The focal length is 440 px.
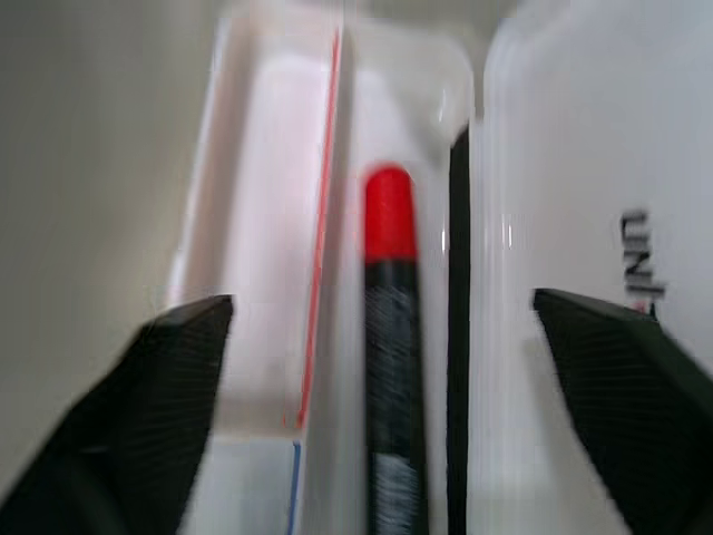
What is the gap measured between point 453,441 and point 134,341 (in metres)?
0.100

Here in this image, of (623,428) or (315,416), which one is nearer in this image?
(623,428)

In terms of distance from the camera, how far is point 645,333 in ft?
0.227

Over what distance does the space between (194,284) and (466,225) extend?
0.088 meters

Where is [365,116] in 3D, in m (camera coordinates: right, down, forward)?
(0.005, -0.054, 0.157)

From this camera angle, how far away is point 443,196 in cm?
15.5

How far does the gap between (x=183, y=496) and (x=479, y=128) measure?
0.142 metres

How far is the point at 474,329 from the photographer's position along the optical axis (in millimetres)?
143

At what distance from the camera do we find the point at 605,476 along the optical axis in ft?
0.246

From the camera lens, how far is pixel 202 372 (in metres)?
0.080

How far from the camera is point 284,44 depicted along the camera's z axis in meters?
0.153

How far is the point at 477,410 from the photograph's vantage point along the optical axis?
136mm

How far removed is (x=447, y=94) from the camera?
0.531 feet

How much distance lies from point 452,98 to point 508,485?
0.428 ft

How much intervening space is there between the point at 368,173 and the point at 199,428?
99 mm

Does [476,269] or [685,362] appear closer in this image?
[685,362]

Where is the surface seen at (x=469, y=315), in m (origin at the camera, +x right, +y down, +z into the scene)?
(0.039, 0.016, 0.143)

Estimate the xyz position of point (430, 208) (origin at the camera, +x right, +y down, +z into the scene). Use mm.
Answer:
(28, -21, 155)

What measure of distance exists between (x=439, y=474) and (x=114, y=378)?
0.334ft

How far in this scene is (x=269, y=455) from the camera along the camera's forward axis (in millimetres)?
120
